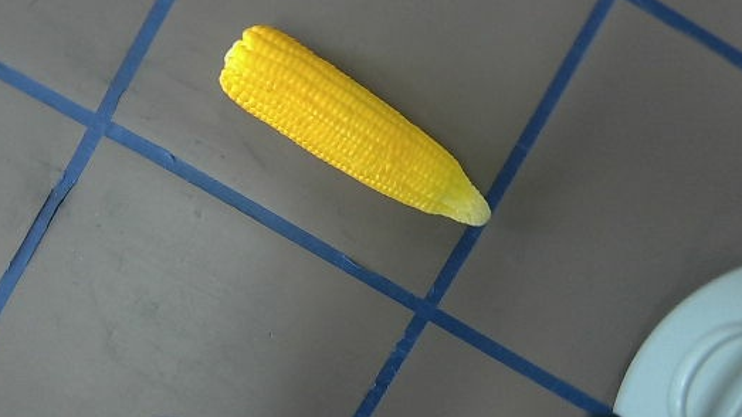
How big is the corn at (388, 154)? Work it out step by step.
Physical size ~ 18.1 cm
Endpoints: (231, 49), (487, 220)
Apparent size = sqrt((487 - 231)**2 + (220 - 49)**2) = 308 px
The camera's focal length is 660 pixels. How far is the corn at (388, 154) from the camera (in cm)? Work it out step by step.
Distance from the camera = focal length * physical size / apparent size = 660 * 18.1 / 308 = 38.8 cm
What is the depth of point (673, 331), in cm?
38.9
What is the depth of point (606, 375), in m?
0.426
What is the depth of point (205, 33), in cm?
41.3
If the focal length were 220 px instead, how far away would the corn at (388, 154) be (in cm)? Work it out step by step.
Distance from the camera = focal length * physical size / apparent size = 220 * 18.1 / 308 = 12.9 cm
